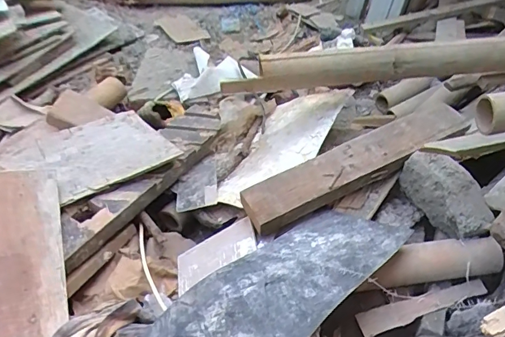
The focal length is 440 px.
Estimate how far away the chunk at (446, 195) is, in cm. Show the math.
Edges: (413, 153), (484, 234)
True span ~ 21.2 cm
Apparent span = sqrt((484 - 413)**2 + (234 - 153)**2) = 108 px
Distance from the camera = focal length * true span / apparent span = 440 * 21.2 / 108 = 86.4 cm
